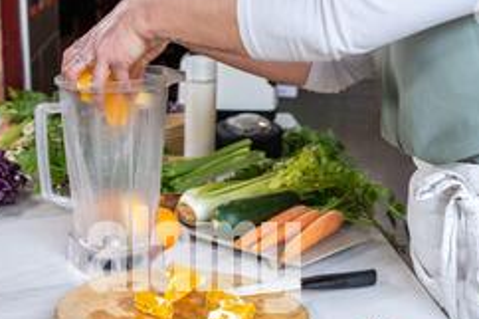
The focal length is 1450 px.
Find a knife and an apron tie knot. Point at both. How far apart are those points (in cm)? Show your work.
Knife: pixel (311, 284), depth ≈ 206.9 cm
Apron tie knot: pixel (466, 238), depth ≈ 202.6 cm
Offset across the image ≈ 22.2 cm
Depth offset = 206.9 − 202.6 = 4.3 cm
Distance = √(offset across the image² + depth offset²) = √(22.2² + 4.3²) = 22.6 cm
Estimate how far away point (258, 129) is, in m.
2.730
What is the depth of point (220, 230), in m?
2.307
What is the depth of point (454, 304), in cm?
203.7
